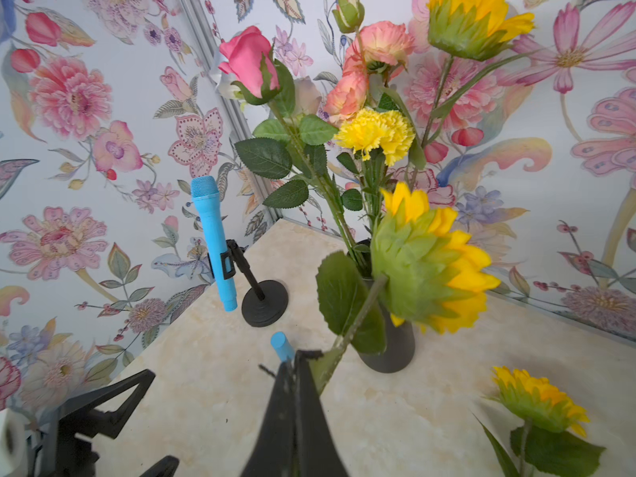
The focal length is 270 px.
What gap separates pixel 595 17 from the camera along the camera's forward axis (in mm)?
269

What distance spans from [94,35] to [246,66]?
0.45 meters

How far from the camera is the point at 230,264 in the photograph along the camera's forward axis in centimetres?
47.0

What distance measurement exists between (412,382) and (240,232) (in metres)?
0.57

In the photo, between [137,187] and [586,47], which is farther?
[137,187]

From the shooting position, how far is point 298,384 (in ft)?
0.26

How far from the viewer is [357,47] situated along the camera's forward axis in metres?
0.28

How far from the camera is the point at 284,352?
1.591 ft

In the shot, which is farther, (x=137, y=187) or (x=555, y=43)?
(x=137, y=187)

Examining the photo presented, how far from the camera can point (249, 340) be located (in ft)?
1.84

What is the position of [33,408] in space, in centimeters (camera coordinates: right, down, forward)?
(-59.6, 33.4, 51.3)

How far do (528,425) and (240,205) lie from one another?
2.341ft

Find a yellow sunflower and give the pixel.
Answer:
(428,268)

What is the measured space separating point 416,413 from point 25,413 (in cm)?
75.9

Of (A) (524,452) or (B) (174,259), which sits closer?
(A) (524,452)

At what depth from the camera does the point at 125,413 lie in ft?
0.89

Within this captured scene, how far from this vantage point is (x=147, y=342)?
2.182 ft

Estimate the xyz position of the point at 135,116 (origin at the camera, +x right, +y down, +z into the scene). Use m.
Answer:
(-0.384, -0.238, 0.516)
